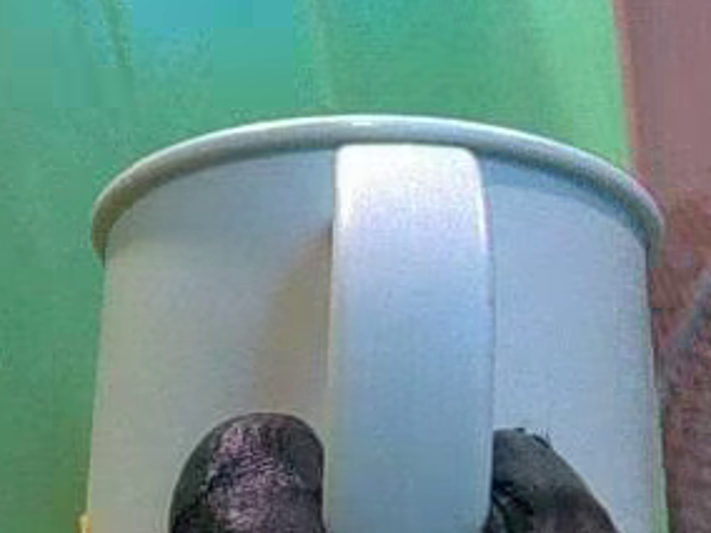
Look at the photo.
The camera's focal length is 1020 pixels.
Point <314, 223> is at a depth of 106 mm.
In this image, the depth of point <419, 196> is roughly 84 mm.
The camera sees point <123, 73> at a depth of 286 mm.
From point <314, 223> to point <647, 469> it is 58 mm.
